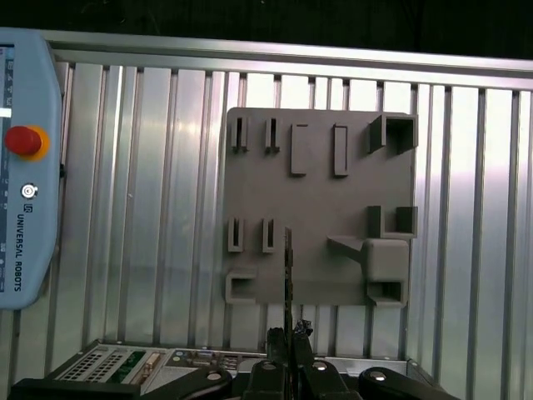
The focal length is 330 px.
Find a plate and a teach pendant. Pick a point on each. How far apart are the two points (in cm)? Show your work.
Plate: pixel (316, 201), depth ≈ 36.5 cm
Teach pendant: pixel (25, 167), depth ≈ 33.6 cm
Gap in the image plane ≈ 30.6 cm
Depth gap = 36.5 - 33.6 = 2.9 cm
Straight-line distance = √(gap in the image plane² + depth gap²) = √(30.6² + 2.9²) = 30.7 cm
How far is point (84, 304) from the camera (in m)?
0.366
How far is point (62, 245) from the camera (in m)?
0.367
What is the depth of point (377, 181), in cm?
36.7
